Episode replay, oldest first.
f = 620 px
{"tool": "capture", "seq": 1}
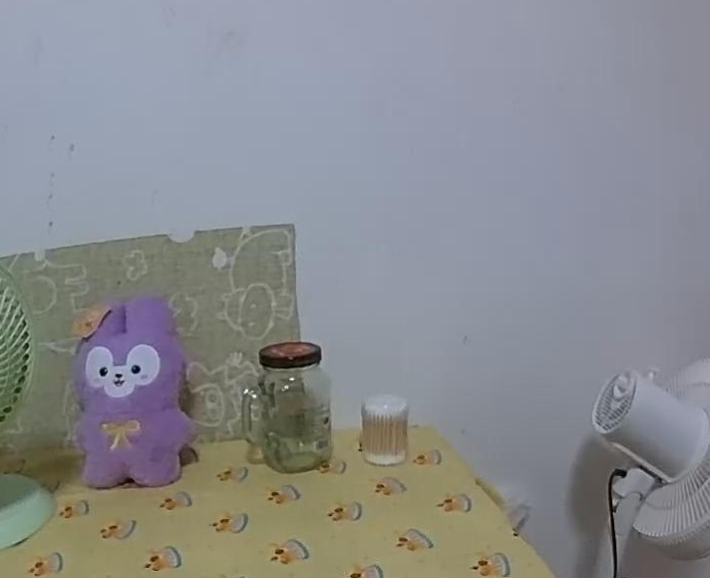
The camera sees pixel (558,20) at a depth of 0.814 m.
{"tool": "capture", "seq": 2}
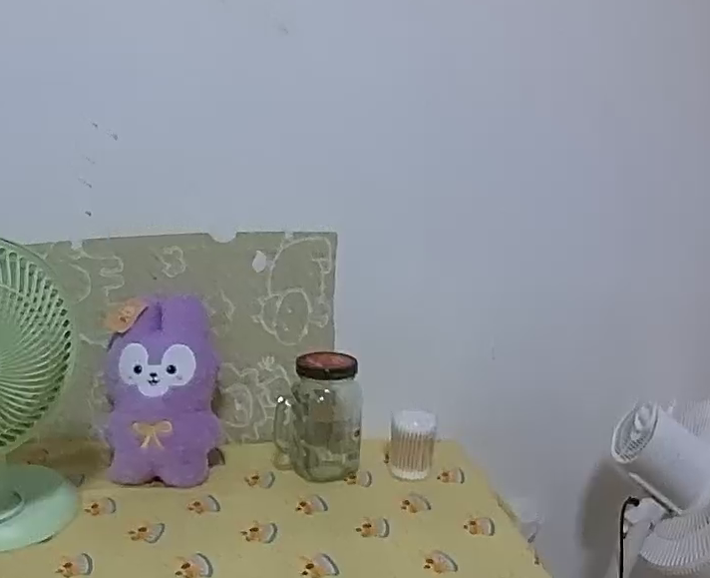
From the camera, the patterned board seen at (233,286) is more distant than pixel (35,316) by 0.271 m.
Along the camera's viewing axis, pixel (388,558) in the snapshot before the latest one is 0.505 m out.
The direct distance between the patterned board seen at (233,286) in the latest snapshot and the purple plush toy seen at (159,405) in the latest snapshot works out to 0.180 m.
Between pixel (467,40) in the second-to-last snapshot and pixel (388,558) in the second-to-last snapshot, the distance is 0.655 m.
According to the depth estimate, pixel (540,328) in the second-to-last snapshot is 0.865 m from the camera.
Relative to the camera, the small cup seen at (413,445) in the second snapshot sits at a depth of 0.705 m.
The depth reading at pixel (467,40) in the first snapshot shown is 0.788 m.
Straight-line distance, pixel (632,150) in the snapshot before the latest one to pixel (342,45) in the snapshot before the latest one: 0.453 m.
